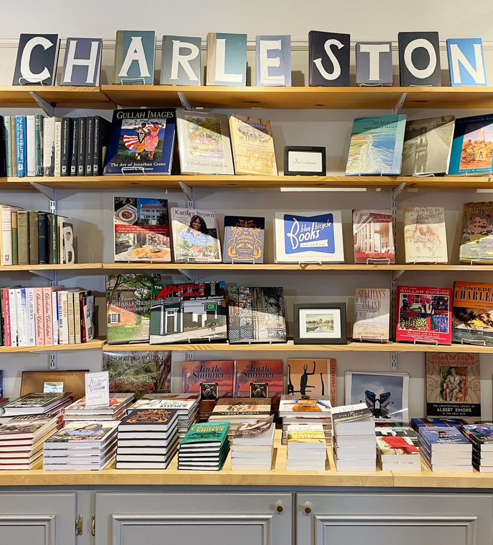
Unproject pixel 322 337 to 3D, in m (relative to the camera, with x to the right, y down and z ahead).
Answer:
(0.34, 0.28, 2.21)

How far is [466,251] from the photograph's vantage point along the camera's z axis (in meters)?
2.21

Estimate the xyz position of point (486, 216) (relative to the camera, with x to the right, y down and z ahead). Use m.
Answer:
(1.06, -0.25, 2.22)

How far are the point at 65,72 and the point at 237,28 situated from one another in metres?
0.82

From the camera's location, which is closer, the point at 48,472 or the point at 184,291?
the point at 48,472

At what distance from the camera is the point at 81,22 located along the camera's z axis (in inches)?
93.8

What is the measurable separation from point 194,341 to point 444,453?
1.10m

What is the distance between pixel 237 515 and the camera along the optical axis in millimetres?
1850

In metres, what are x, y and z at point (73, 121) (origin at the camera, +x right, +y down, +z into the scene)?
(-0.75, -0.65, 2.16)

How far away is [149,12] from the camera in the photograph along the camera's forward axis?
7.81 ft

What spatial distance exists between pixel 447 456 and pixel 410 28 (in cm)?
190

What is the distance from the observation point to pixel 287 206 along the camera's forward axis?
2.38 m

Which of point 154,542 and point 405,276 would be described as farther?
point 405,276

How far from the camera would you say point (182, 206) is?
2.40m

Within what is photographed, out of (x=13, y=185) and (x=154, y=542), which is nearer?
(x=154, y=542)

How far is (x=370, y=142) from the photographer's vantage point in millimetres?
2165

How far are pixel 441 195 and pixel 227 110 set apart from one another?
1088 mm

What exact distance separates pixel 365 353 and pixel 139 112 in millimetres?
1519

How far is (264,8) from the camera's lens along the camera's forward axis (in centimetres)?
237

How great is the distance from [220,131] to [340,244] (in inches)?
29.1

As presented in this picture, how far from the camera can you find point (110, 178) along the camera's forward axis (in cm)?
212
